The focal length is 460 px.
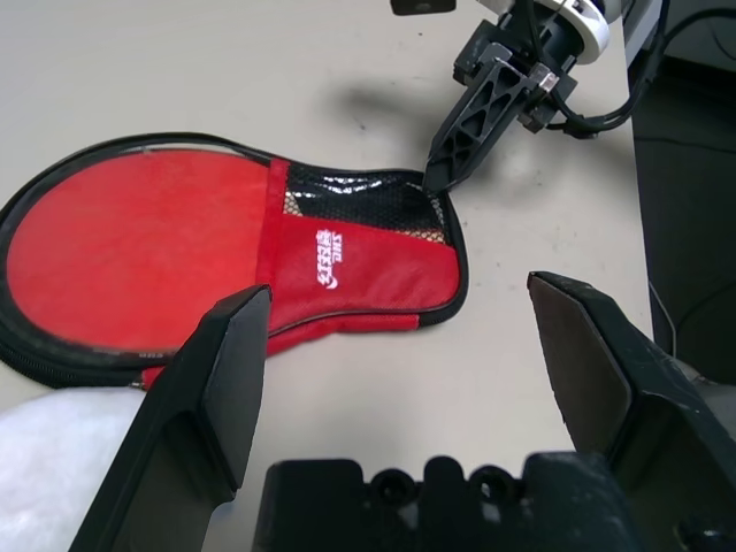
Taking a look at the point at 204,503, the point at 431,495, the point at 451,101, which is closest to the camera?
the point at 431,495

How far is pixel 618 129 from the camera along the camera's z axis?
0.43 metres

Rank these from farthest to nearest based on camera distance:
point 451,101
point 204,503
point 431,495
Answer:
point 451,101
point 204,503
point 431,495

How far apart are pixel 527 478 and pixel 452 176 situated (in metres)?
0.26

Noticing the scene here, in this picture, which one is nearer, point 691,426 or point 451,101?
point 691,426

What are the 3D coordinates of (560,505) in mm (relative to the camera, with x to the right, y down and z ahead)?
(25, 29, 59)

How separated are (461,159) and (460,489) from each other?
264 millimetres

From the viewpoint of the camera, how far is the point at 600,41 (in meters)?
0.28

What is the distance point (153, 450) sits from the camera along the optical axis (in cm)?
6.9

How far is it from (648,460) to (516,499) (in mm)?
31

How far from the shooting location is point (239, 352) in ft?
0.33

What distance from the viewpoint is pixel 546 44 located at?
0.914 ft

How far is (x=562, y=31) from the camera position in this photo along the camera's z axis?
27.9cm

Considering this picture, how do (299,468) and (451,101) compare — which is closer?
(299,468)

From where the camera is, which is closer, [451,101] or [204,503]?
[204,503]

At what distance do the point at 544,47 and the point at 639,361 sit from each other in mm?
261

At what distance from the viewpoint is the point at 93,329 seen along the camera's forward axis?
0.23 metres

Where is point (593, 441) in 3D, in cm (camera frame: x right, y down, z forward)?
(4.4, 3.2, 8.8)

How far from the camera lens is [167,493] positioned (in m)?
0.07

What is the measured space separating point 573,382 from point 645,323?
24.0 centimetres

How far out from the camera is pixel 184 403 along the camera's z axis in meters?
0.08

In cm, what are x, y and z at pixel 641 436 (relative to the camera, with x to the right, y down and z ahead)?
(4.6, 2.7, 7.6)
